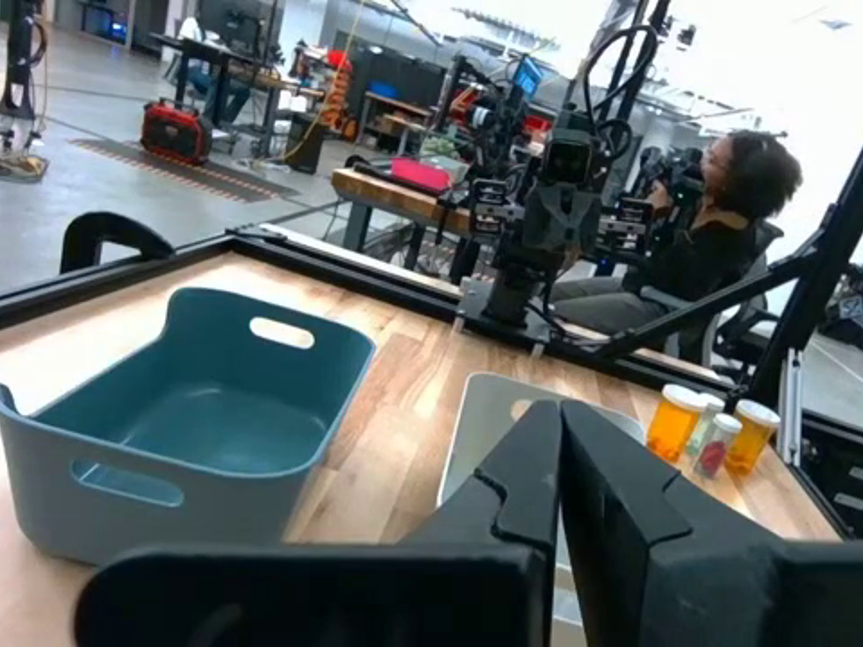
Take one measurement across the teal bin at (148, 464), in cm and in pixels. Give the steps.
Physical span ≈ 21.0 cm
Edges: (2, 441), (347, 403)
Apparent span = √((347 - 2)² + (441 - 403)²) = 347 px
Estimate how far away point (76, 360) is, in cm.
42.9
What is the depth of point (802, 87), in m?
4.546
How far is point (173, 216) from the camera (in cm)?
350.1
